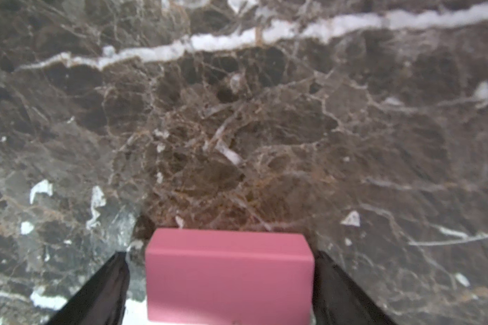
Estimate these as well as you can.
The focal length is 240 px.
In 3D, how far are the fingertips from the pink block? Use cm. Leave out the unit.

1.2

